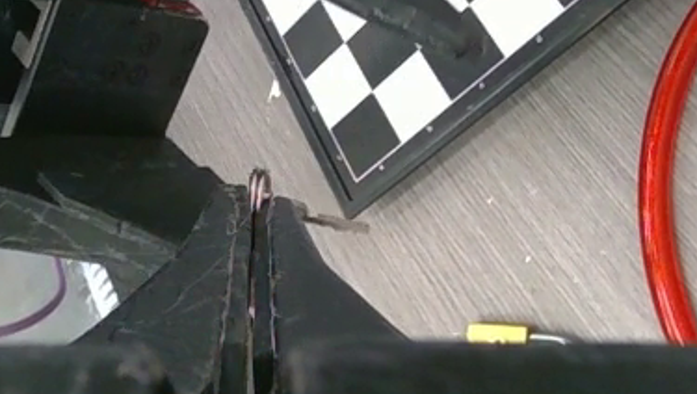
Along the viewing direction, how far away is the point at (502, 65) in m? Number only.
0.394
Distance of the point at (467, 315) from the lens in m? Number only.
0.424
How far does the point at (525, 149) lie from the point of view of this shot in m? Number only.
0.408
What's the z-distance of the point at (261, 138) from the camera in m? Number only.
0.517
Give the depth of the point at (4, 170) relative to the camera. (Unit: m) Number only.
0.178
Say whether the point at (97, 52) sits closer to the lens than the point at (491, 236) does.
yep
